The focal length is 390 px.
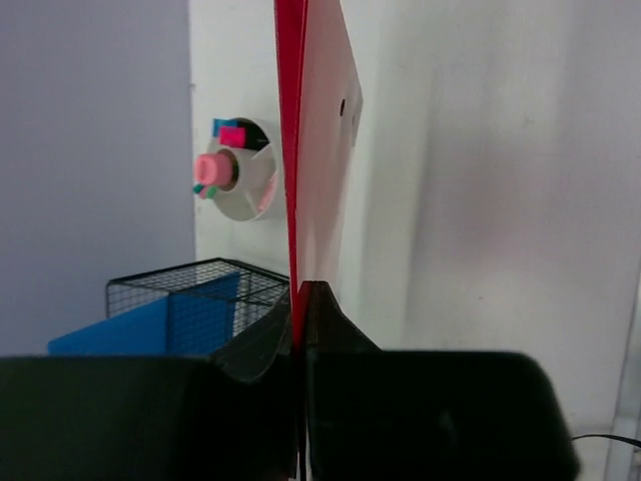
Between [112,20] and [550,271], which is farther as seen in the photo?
[112,20]

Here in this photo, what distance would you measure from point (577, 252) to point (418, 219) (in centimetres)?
18.0

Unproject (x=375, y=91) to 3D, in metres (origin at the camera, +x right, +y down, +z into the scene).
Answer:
(0.069, -0.204, 0.517)

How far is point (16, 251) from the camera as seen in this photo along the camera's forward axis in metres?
0.546

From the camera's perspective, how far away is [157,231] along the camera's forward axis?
71.4cm

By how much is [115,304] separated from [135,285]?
6.4 centimetres

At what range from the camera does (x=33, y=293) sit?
0.569 meters

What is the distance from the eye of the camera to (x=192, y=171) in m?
0.754

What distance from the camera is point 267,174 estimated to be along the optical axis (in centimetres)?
54.9

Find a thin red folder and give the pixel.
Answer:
(318, 150)

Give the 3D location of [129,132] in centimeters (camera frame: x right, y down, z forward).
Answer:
(-32.4, -18.9, 65.0)

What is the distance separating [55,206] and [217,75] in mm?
338

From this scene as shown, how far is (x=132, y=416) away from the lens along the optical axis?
3.2 cm

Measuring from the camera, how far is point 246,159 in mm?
526

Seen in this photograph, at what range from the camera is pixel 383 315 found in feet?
1.817

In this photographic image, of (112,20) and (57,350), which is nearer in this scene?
(57,350)

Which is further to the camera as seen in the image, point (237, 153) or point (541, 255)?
point (237, 153)

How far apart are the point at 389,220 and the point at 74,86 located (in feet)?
1.659
